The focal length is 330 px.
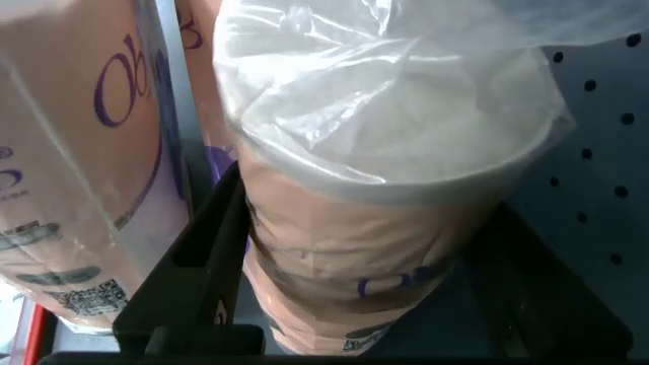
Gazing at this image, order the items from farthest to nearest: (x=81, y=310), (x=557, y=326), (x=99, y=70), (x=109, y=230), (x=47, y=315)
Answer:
(x=47, y=315), (x=81, y=310), (x=109, y=230), (x=99, y=70), (x=557, y=326)

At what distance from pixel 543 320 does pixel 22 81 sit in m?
0.121

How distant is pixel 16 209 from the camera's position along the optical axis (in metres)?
0.094

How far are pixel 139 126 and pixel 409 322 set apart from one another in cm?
18.6

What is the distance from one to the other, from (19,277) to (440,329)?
21.0 centimetres

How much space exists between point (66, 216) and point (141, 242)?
3.7cm

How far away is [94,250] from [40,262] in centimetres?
1.5

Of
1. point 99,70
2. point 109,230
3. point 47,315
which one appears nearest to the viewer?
point 99,70

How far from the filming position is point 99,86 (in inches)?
3.55

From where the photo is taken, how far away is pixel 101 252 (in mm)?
123

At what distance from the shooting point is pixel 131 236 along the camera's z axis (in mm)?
129

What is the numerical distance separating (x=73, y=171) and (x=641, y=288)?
23.9 cm

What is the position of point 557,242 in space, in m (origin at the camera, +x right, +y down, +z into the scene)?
(0.140, 0.034, 0.194)

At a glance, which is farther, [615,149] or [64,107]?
[615,149]

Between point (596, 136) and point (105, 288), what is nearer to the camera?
point (105, 288)

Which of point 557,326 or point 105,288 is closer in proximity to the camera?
point 557,326

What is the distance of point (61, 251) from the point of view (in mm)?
112

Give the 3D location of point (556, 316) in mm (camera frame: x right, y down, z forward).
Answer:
(50, 28, 69)

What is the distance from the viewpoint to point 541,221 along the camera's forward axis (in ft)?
0.661

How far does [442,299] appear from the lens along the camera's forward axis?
0.218 m

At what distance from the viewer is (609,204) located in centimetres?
17.2

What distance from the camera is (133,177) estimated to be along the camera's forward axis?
11.8 centimetres

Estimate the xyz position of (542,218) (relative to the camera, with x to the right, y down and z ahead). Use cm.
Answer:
(13.5, 2.1, 20.1)
